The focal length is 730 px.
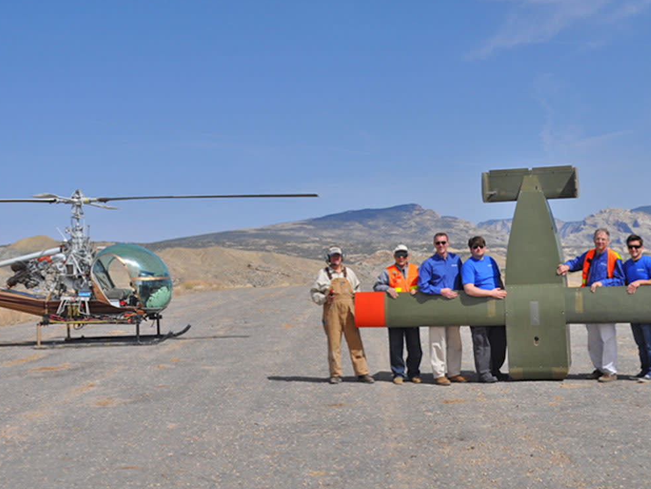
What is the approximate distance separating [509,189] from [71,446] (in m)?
6.22

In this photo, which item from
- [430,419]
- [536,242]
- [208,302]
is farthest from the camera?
[208,302]

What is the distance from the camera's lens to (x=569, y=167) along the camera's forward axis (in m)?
7.38

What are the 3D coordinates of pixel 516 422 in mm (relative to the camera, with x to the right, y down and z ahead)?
(2395, 2227, 9047)

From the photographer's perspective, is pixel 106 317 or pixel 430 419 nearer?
pixel 430 419

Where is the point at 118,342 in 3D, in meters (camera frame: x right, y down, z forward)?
(-5.35, 2.53, 18.91)

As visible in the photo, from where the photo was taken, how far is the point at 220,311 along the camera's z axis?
2910cm

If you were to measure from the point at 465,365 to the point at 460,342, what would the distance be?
378cm

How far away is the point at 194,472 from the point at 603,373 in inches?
239

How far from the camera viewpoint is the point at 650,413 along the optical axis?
9232mm

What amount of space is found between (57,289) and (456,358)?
40.9ft

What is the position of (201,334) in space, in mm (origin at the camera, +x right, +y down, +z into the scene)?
(-3548, 2568, 20848)

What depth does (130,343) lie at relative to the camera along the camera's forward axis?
1867 cm

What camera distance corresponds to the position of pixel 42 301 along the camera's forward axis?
19.5m

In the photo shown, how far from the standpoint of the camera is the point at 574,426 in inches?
346

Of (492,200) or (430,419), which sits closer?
(492,200)

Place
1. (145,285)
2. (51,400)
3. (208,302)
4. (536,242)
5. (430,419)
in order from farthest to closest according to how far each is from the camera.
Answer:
(208,302) > (145,285) > (51,400) > (430,419) > (536,242)

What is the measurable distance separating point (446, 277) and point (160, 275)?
1105 centimetres

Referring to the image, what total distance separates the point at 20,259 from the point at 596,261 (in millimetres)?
16329

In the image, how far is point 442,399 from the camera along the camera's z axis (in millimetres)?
10116

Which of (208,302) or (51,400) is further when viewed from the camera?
(208,302)

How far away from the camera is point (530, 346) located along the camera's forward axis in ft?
24.7

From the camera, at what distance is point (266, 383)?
40.4 feet
